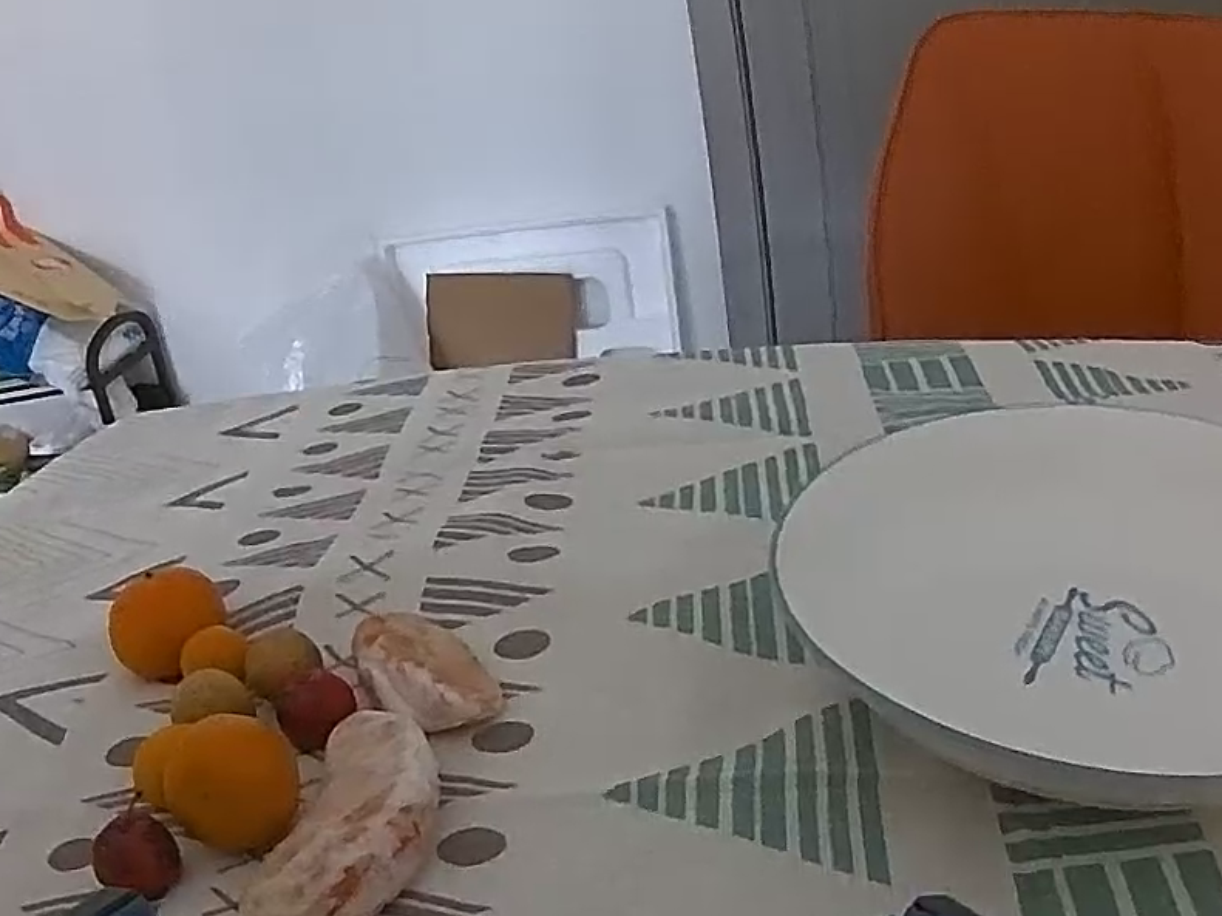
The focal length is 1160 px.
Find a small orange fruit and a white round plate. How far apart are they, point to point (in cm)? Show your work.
Small orange fruit: pixel (156, 612), depth ≈ 39.8 cm
White round plate: pixel (1100, 604), depth ≈ 34.1 cm
Gap across the image ≈ 31.7 cm
Depth gap = 39.8 - 34.1 = 5.7 cm
Distance = sqrt(gap across the image^2 + depth gap^2) = sqrt(31.7^2 + 5.7^2) = 32.2 cm
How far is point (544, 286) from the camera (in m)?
1.77
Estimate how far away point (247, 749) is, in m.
0.31
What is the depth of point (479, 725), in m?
0.35
